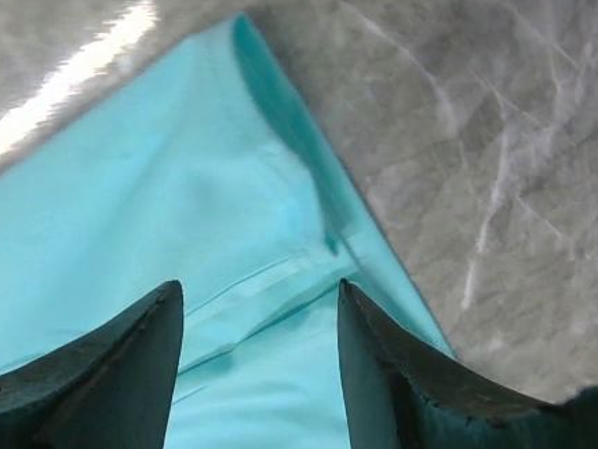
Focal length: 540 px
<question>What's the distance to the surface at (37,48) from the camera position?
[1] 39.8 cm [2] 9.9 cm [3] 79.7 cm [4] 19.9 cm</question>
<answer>[4]</answer>
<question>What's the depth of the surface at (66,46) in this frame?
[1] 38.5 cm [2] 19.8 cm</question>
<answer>[2]</answer>
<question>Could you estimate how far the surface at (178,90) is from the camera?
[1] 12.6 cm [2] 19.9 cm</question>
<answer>[2]</answer>
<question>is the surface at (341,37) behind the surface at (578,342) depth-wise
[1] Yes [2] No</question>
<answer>[2]</answer>
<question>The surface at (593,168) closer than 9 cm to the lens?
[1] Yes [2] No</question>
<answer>[2]</answer>
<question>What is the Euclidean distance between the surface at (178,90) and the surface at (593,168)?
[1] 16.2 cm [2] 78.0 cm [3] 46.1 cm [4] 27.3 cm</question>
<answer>[1]</answer>
